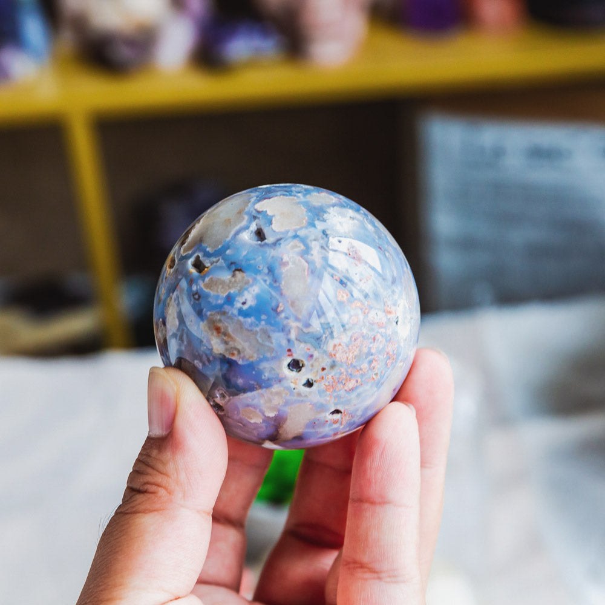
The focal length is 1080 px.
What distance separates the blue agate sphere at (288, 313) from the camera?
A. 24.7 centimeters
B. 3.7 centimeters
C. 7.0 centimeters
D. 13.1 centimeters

A

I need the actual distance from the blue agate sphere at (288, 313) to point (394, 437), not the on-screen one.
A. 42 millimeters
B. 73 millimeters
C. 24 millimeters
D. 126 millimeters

A

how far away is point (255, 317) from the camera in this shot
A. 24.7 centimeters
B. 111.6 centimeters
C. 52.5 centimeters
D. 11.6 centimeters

A

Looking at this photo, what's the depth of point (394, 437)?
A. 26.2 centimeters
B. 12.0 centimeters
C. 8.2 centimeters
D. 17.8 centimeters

A

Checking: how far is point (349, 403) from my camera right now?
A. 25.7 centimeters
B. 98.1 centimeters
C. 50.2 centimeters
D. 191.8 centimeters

A

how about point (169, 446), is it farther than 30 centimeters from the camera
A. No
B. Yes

A

